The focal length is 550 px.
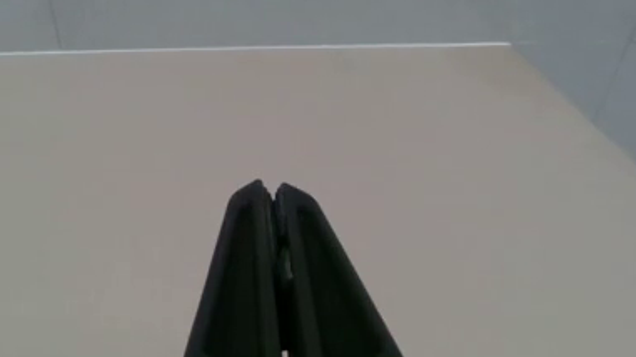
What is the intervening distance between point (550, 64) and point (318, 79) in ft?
1.069

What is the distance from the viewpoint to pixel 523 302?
379mm

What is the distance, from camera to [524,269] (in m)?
0.404

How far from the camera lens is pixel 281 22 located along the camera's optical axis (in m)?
0.664

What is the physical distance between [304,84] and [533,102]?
227mm

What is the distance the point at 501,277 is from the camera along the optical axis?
0.394 meters

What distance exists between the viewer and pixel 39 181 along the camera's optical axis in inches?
17.10

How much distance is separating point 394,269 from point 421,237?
40 mm

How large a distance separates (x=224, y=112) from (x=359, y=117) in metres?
0.131

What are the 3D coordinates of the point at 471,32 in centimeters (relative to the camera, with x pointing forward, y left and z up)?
(70.2, -17.8, 17.4)

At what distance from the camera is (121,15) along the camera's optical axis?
0.638 m

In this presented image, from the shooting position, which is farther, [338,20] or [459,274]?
[338,20]

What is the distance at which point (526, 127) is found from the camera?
548mm

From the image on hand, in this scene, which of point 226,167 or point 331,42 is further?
point 331,42

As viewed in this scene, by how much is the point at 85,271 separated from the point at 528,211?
1.109ft

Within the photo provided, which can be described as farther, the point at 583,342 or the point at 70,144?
the point at 70,144

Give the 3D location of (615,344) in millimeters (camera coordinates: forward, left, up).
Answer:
(360, -179, -103)

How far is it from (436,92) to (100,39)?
0.398m

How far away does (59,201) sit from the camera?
16.38 inches

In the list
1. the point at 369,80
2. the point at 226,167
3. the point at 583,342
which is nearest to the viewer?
the point at 583,342

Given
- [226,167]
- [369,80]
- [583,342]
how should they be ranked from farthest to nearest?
[369,80] > [226,167] > [583,342]

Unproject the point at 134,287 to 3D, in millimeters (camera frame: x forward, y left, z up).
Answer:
(355, 125, -74)

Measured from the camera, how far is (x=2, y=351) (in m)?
0.305
